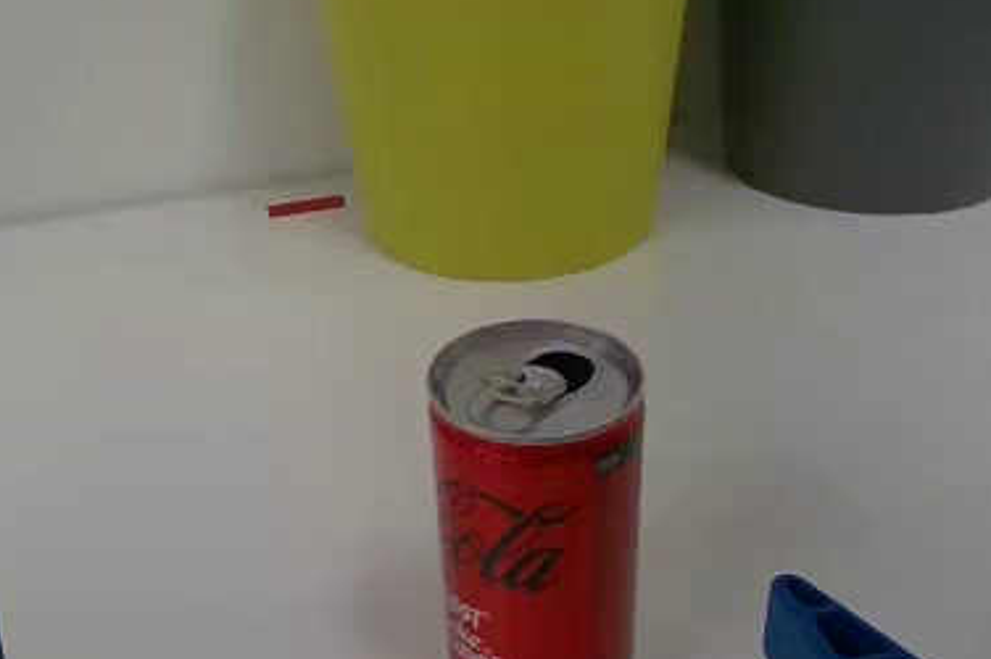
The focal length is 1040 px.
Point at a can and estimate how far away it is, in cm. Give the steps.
Position in the image: (533, 523)
Edges: (438, 527), (639, 527)
Span in the image = 639 - 438 = 201 px
Actual span: about 5.0 cm
Distance from the camera = focal length * actual span / span in the image = 1040 * 5.0 / 201 = 25.9 cm
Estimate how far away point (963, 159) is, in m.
0.520
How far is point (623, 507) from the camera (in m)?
0.250
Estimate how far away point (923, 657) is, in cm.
28.9
